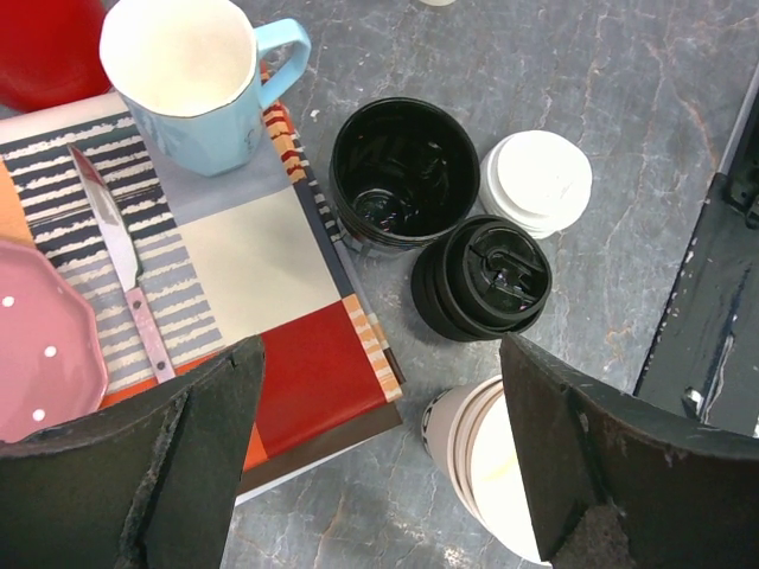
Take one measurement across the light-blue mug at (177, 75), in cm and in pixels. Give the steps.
True size ≈ 11.3 cm
Opposite edges: (100, 53), (270, 103)
Apparent size = sqrt((270 - 100)^2 + (103 - 53)^2) = 177 px
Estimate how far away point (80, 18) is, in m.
0.298
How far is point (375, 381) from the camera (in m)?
0.345
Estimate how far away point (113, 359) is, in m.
0.323
